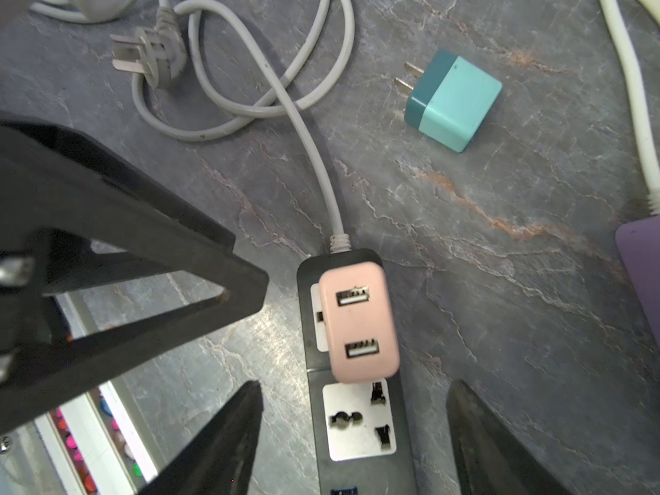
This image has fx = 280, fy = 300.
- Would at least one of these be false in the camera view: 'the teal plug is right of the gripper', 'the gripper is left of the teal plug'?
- no
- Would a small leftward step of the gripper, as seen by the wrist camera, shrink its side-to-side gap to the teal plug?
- no
